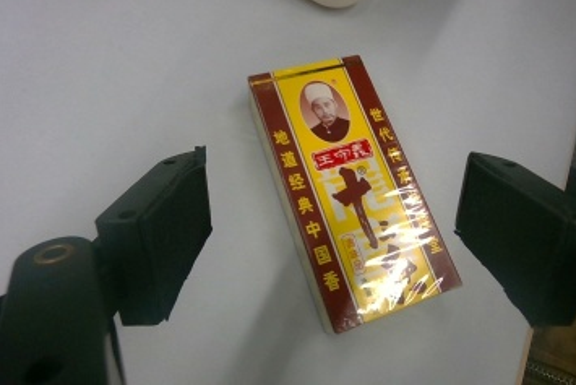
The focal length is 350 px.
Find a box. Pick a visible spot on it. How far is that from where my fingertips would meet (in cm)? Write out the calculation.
Where the fingertips would meet: pixel (327, 175), depth ≈ 10.8 cm
Box: pixel (375, 257), depth ≈ 14.4 cm
Forward = object depth - fingertip depth = 14.4 - 10.8 = 3.6 cm
Right of the fingertips ≈ 2.2 cm
Down from the fingertips ≈ 3.2 cm
Distance = sqrt(forward^2 + right^2 + down^2) = sqrt(3.6^2 + 2.2^2 + 3.2^2) = 5.3 cm
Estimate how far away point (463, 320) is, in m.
0.17
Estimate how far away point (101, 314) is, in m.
0.06
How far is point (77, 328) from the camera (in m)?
0.05
